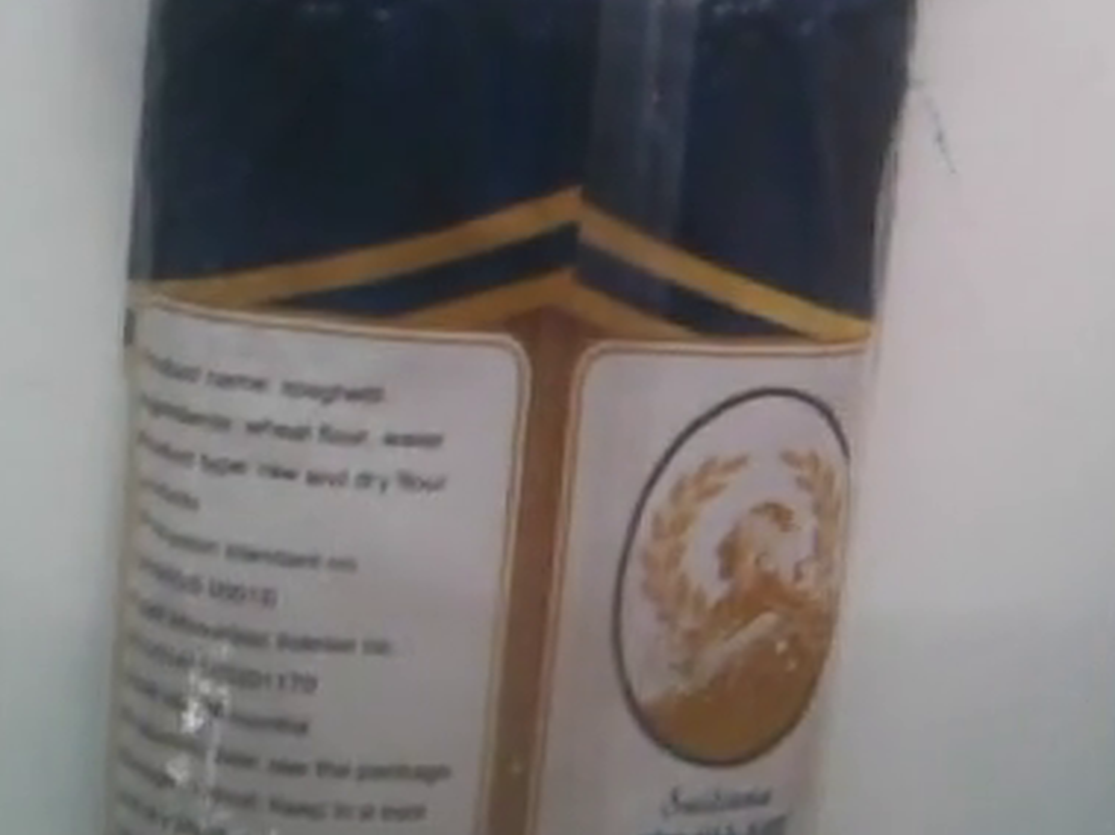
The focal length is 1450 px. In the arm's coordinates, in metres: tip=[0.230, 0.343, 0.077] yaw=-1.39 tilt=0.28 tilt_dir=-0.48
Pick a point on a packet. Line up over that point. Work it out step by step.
Packet: pixel (513, 357)
Spot straight below the gripper: (510, 536)
Gap right in the image ~ -0.001 m
Gap up in the image ~ 0.019 m
Image right, in the arm's axes = (cos(yaw), sin(yaw)) = (cos(-1.39), sin(-1.39)) = (0.180, -0.984)
Image up, in the arm's axes = (-sin(yaw), cos(yaw)) = (0.984, 0.180)
Move = gap right * image right + gap up * image up = -0.001 * (0.180, -0.984) + 0.019 * (0.984, 0.180) = (0.019, 0.004) m
Target = tip + move = (0.230, 0.343) + (0.019, 0.004) = (0.249, 0.347) m
Distance to move = sqrt(0.019**2 + 0.004**2) = 0.019 m
Lined up before the move (within 0.02 m)? 0.019 < 0.02, so yes
